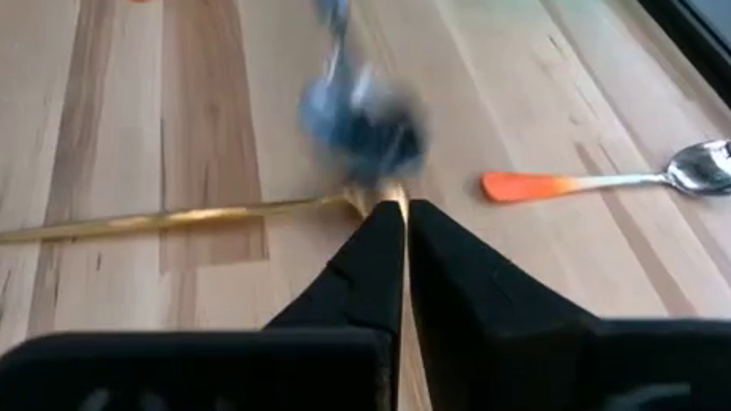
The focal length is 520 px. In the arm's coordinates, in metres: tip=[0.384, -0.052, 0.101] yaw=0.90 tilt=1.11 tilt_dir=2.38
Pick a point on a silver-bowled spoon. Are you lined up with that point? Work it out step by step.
Silver-bowled spoon: pixel (715, 167)
Going straight down, the gripper lands at: (329, 382)
Offset right in the image: about 0.209 m
Offset up in the image: about 0.118 m
Image right, in the arm's axes = (cos(yaw), sin(yaw)) = (cos(0.90), sin(0.90)) = (0.622, 0.783)
Image up, in the arm's axes = (-sin(yaw), cos(yaw)) = (-0.783, 0.622)
Move = offset right * image right + offset up * image up = 0.209 * (0.622, 0.783) + 0.118 * (-0.783, 0.622) = (0.038, 0.237) m
Goal = tip + move = (0.384, -0.052) + (0.038, 0.237) = (0.422, 0.185) m
Length of the move = sqrt(0.038^2 + 0.237^2) = 0.240 m
Lined up (within 0.02 m)? 0.240 >= 0.02, so no
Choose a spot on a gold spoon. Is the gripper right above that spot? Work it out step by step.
Gold spoon: pixel (264, 210)
Going straight down, the gripper lands at: (329, 382)
Offset right in the image: about -0.033 m
Offset up in the image: about 0.069 m
Image right, in the arm's axes = (cos(yaw), sin(yaw)) = (cos(0.90), sin(0.90)) = (0.622, 0.783)
Image up, in the arm's axes = (-sin(yaw), cos(yaw)) = (-0.783, 0.622)
Move = offset right * image right + offset up * image up = -0.033 * (0.622, 0.783) + 0.069 * (-0.783, 0.622) = (-0.075, 0.017) m
Goal = tip + move = (0.384, -0.052) + (-0.075, 0.017) = (0.309, -0.035) m
Length of the move = sqrt((-0.075)^2 + 0.017^2) = 0.077 m
Lined up (within 0.02 m)? 0.077 >= 0.02, so no
